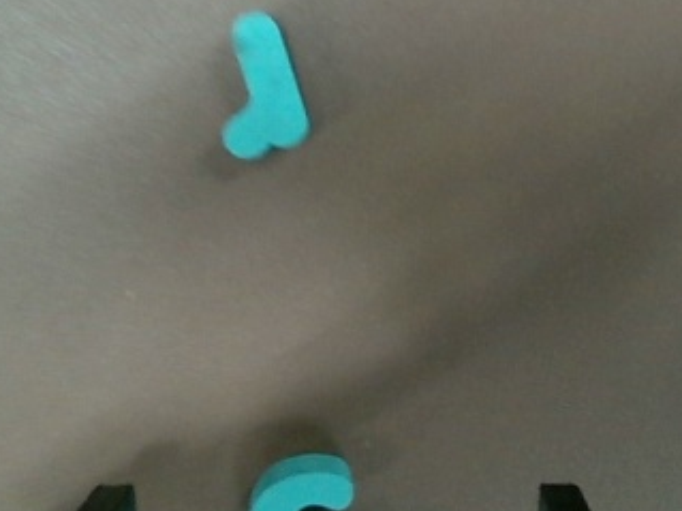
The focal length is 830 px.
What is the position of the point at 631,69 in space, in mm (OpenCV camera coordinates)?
(59, -38, 163)

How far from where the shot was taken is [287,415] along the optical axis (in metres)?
0.175

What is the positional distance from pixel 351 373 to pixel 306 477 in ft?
0.075

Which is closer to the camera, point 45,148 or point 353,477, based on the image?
point 45,148

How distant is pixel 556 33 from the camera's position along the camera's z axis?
160mm

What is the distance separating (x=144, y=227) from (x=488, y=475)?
0.090 m

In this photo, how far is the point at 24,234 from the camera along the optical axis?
0.162 metres

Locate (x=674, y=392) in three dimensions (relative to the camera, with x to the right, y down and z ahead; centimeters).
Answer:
(7.3, 3.0, 18.0)

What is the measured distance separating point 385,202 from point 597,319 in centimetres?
5.2

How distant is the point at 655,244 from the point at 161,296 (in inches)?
4.03

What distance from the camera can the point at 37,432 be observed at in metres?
0.172

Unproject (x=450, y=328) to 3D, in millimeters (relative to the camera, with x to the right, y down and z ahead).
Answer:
(23, 15, 173)

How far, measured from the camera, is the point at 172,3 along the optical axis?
154 millimetres

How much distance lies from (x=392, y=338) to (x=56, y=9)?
0.299 feet

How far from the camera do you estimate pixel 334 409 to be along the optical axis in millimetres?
175

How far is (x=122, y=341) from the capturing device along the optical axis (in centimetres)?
16.9

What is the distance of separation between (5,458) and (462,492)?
9.5 centimetres

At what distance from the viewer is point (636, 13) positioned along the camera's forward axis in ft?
0.526

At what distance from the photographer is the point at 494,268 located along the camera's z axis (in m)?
0.171
